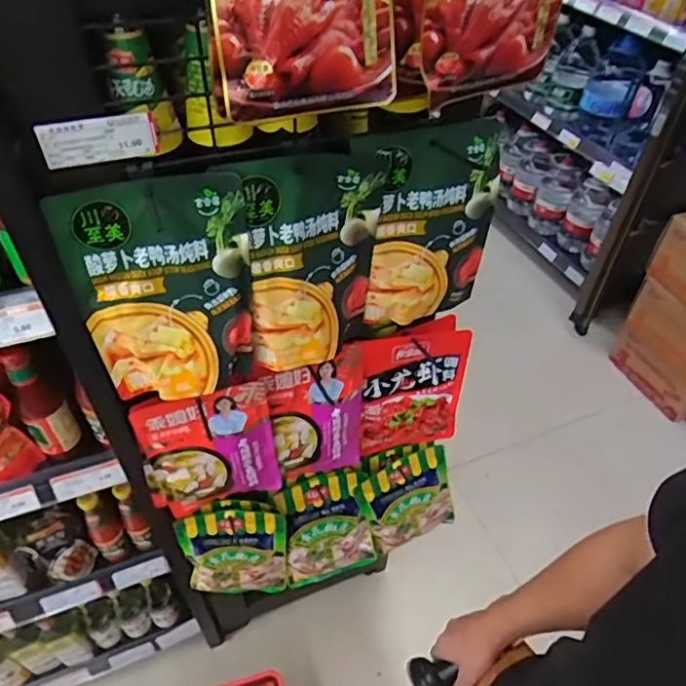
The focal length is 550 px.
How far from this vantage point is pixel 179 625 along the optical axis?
1241 millimetres

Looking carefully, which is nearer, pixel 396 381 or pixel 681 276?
pixel 396 381

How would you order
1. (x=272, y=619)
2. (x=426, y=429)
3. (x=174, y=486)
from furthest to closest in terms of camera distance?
1. (x=272, y=619)
2. (x=426, y=429)
3. (x=174, y=486)

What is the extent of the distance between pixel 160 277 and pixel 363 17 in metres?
0.313

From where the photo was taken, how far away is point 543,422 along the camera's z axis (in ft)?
5.909

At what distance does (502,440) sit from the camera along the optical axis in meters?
1.749

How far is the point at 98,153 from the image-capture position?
1.585 ft

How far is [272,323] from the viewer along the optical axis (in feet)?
2.104

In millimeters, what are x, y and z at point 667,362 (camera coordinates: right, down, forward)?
(993, 61, 1689)

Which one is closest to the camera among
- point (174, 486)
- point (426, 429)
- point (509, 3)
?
point (509, 3)

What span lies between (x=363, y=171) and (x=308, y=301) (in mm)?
159

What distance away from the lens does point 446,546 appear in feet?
4.943

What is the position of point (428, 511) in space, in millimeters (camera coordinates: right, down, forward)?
(165, 324, 1067)

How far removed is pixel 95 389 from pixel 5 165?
10.74 inches

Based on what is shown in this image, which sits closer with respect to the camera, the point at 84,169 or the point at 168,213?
the point at 84,169

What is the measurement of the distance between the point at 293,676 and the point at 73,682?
47.7 centimetres

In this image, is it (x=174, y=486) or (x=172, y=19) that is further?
(x=174, y=486)

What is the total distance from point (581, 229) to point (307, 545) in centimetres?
164.7

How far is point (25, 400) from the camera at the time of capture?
0.700 metres

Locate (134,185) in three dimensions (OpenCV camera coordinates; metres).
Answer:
(-0.192, -0.145, 0.510)

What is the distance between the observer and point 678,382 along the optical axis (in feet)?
5.485

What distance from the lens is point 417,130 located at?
23.16 inches

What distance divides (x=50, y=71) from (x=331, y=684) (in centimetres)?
130.0
